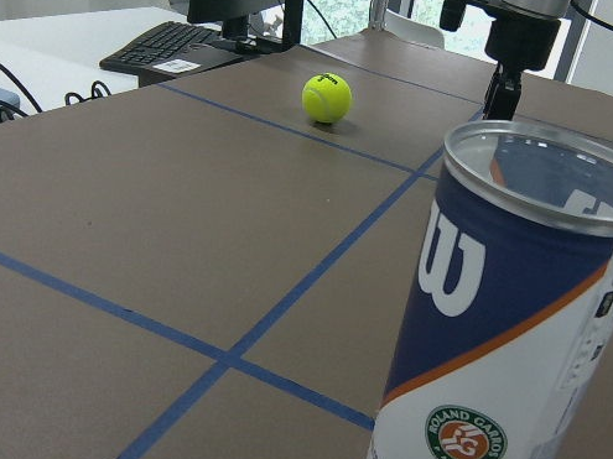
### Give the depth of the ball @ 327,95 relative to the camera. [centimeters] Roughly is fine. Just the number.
76

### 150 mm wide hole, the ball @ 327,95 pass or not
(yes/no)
yes

